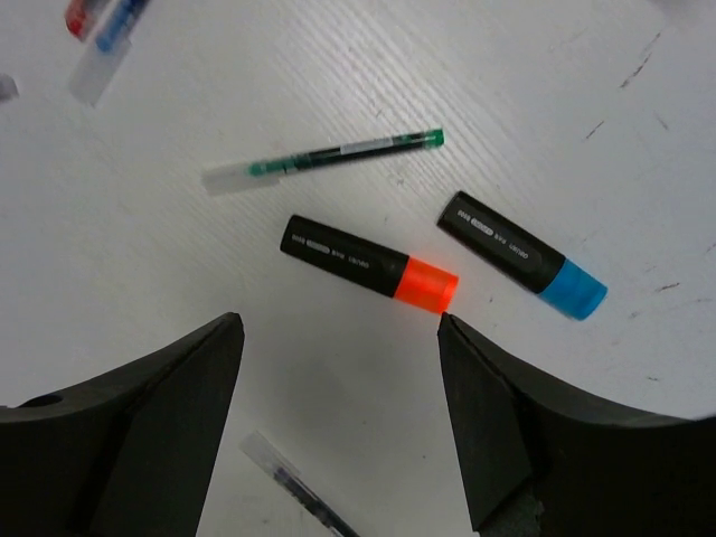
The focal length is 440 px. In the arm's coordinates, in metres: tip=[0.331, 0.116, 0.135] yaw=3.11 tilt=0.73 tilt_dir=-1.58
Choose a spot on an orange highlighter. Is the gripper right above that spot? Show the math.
Orange highlighter: at (366, 263)
Where the gripper would land: (351, 274)
Error right in the image ≈ 0.009 m
Error up in the image ≈ 0.006 m
Image right, in the arm's axes = (cos(yaw), sin(yaw)) = (cos(3.11), sin(3.11)) = (-1.000, 0.032)
Image up, in the arm's axes = (-sin(yaw), cos(yaw)) = (-0.032, -1.000)
Move = error right × image right + error up × image up = 0.009 × (-1.000, 0.032) + 0.006 × (-0.032, -1.000) = (-0.009, -0.006) m
Target = tip + move = (0.331, 0.116) + (-0.009, -0.006) = (0.322, 0.110) m
Length of the move = √((-0.009)² + (-0.006)²) = 0.011 m
Lined up (within 0.02 m)? 0.011 < 0.02, so yes
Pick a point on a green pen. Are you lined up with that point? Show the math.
Green pen: at (264, 172)
Where the gripper would land: (351, 274)
Error right in the image ≈ -0.051 m
Error up in the image ≈ 0.058 m
Image right, in the arm's axes = (cos(yaw), sin(yaw)) = (cos(3.11), sin(3.11)) = (-1.000, 0.032)
Image up, in the arm's axes = (-sin(yaw), cos(yaw)) = (-0.032, -1.000)
Move = error right × image right + error up × image up = -0.051 × (-1.000, 0.032) + 0.058 × (-0.032, -1.000) = (0.049, -0.060) m
Target = tip + move = (0.331, 0.116) + (0.049, -0.060) = (0.380, 0.056) m
Length of the move = √(0.049² + (-0.060)²) = 0.077 m
Lined up (within 0.02 m)? 0.077 ≥ 0.02, so no
